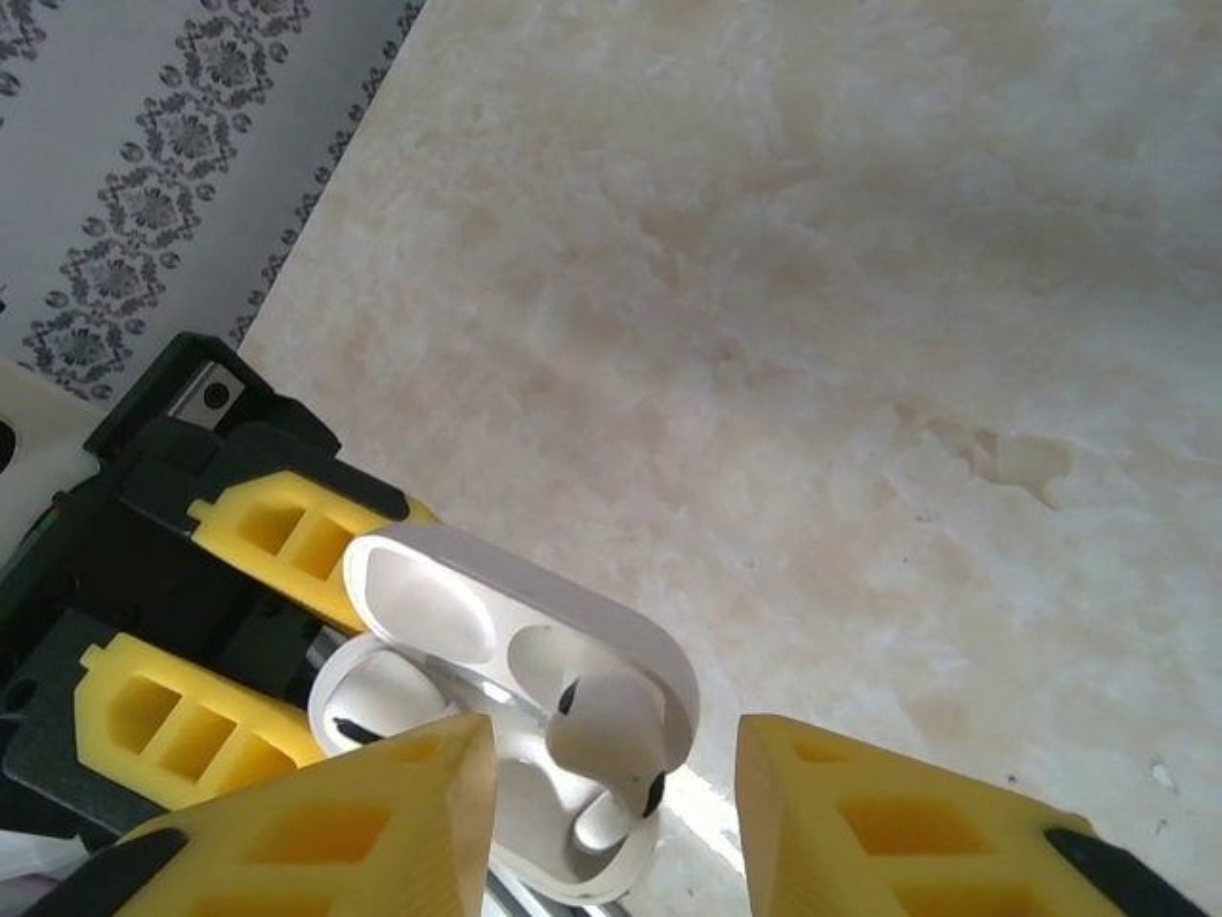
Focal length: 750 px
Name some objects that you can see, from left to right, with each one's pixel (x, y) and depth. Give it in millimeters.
- white wireless earbud: [367, 690]; 114 mm
- white wireless earbud: [608, 728]; 99 mm

